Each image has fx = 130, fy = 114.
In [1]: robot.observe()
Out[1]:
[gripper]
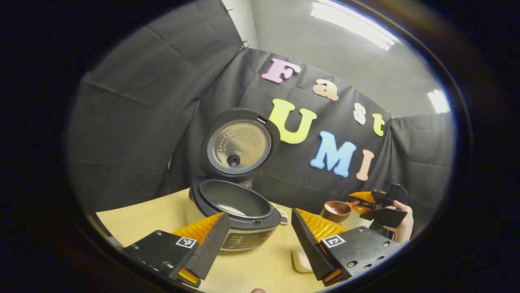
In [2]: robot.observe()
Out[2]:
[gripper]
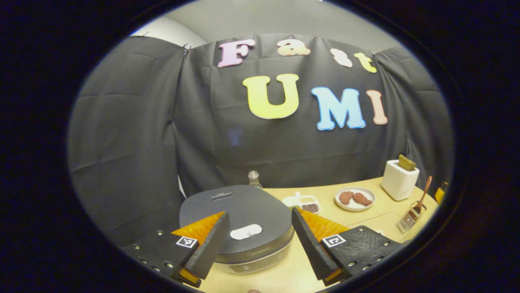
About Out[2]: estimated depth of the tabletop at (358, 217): 33 centimeters
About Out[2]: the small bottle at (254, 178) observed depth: 52 centimeters
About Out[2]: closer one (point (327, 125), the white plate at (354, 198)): the white plate at (354, 198)
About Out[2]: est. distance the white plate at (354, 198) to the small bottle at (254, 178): 50 centimeters
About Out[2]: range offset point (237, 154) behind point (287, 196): 14 centimeters
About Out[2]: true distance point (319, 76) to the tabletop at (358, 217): 96 centimeters
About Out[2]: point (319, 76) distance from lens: 70 centimeters
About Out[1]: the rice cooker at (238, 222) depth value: 22 centimeters
